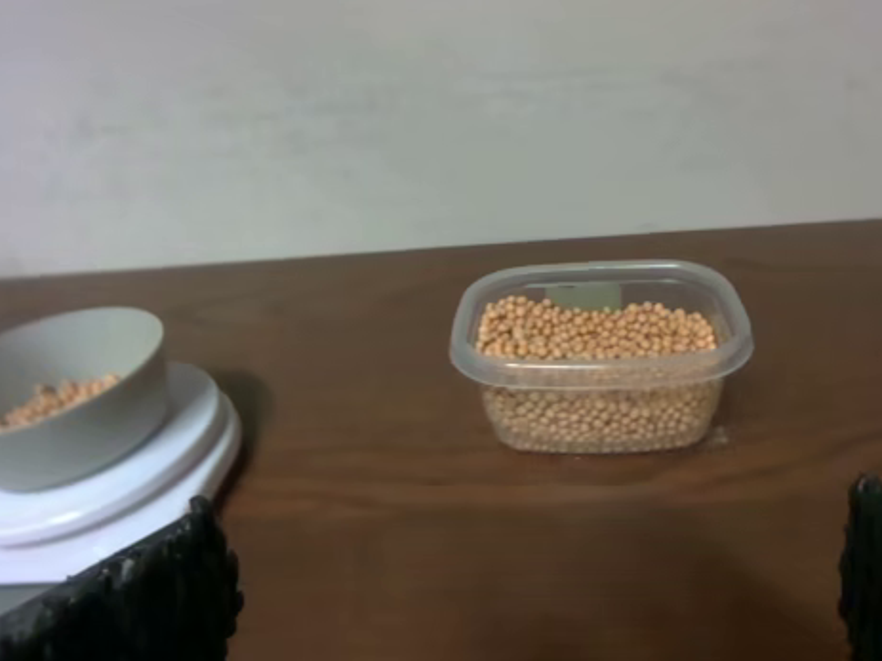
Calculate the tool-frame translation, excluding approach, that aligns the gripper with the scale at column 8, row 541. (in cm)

left: 24.8 and down: 14.0

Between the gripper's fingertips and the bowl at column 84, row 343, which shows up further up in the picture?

the bowl at column 84, row 343

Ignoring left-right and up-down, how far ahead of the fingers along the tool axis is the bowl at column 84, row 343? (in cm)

26.0

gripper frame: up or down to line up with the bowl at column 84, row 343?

down

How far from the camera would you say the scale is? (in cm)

29.4

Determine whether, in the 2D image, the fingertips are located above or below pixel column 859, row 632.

above

